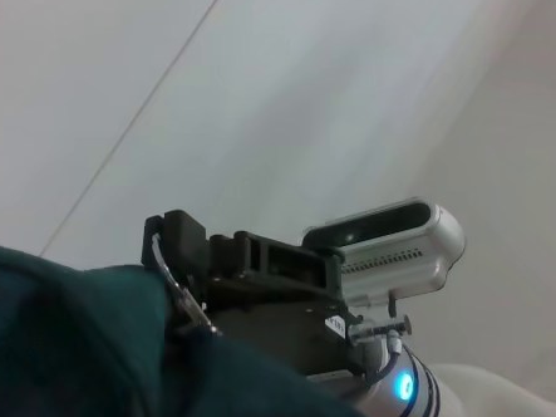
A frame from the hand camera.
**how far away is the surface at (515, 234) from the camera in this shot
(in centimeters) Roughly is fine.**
It's roughly 180 cm from the lens.

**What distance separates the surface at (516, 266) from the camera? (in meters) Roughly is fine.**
Around 1.77 m.

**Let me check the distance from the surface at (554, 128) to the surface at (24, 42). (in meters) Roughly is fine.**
Straight line: 1.56 m.

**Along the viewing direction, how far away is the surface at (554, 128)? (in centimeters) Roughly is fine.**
Approximately 186 cm.

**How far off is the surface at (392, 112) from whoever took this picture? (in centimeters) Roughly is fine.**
Depth: 139 cm.

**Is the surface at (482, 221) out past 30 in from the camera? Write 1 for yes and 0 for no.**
1

